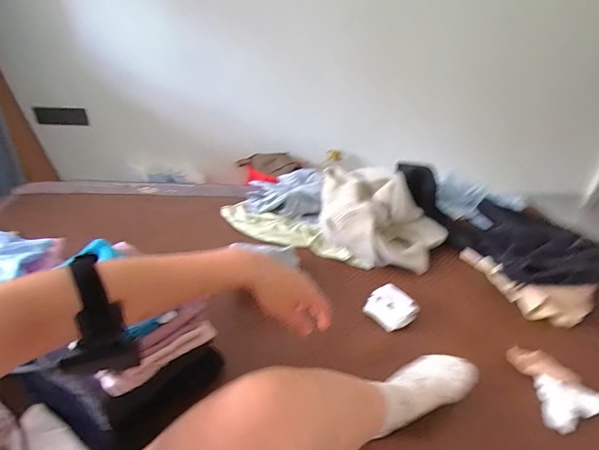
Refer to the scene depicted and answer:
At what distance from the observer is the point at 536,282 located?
883 mm

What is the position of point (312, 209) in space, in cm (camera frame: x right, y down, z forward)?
(3.5, -4.4, 105.2)

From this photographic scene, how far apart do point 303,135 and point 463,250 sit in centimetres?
103.2

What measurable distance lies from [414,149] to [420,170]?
75.2 centimetres

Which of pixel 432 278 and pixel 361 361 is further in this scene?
pixel 432 278

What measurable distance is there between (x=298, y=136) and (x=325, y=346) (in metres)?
1.236

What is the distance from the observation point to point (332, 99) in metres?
1.564

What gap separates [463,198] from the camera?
4.068 ft

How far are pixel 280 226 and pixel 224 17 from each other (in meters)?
0.528

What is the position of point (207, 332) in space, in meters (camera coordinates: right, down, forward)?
(-0.142, 0.167, 0.581)

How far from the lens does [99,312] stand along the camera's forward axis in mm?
334

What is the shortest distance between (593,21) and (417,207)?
4.619 feet

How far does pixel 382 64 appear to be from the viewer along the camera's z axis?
1.357m

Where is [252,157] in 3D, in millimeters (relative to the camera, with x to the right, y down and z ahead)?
(-254, -368, 2039)

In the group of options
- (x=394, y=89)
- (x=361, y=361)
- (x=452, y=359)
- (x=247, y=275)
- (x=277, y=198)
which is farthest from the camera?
(x=394, y=89)

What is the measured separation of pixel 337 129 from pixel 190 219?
89.3 centimetres

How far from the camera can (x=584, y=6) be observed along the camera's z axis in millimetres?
1582

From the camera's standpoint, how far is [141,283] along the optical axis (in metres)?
0.352

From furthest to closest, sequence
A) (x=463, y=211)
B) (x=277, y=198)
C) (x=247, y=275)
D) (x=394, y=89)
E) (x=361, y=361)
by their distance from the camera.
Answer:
(x=394, y=89) > (x=463, y=211) > (x=277, y=198) > (x=361, y=361) > (x=247, y=275)

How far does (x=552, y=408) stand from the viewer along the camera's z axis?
65.2cm

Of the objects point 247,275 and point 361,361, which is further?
point 361,361

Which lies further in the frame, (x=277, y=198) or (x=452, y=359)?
(x=277, y=198)

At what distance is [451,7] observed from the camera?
1.175 metres
